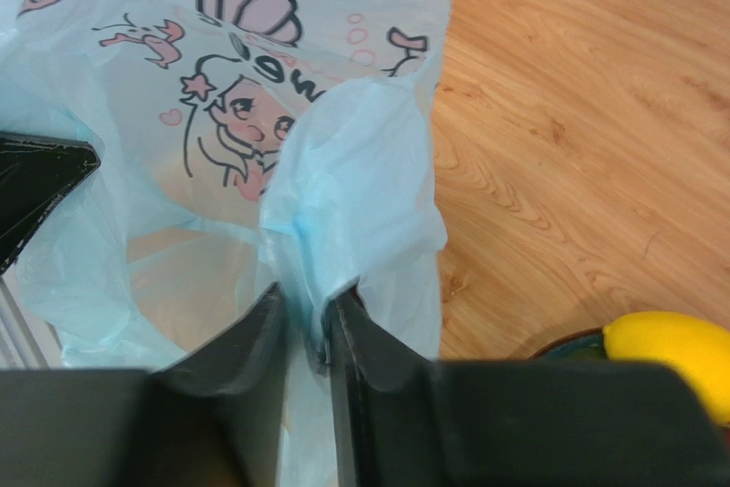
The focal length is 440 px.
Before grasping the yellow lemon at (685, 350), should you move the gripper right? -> yes
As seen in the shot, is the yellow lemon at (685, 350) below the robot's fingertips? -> yes
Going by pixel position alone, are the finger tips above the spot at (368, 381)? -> yes
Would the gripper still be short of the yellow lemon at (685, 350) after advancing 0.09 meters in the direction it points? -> no
